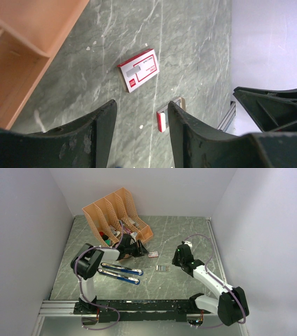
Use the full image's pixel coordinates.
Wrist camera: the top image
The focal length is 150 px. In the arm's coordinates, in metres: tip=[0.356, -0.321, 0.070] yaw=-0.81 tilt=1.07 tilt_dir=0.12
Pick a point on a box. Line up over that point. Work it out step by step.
Box: pixel (138, 70)
Spot straight below the gripper: (106, 94)
Gap right in the image ~ 0.045 m
Gap up in the image ~ 0.031 m
Image right, in the arm's axes = (cos(yaw), sin(yaw)) = (cos(-0.81), sin(-0.81)) = (0.689, -0.724)
Image up, in the arm's axes = (-sin(yaw), cos(yaw)) = (0.724, 0.689)
Move = gap right * image right + gap up * image up = 0.045 * (0.689, -0.724) + 0.031 * (0.724, 0.689) = (0.053, -0.011) m
Goal = tip + move = (0.356, -0.321) + (0.053, -0.011) = (0.409, -0.332) m
Distance to move = sqrt(0.053**2 + (-0.011)**2) = 0.054 m
Lined up already (within 0.02 m)? 0.054 >= 0.02, so no
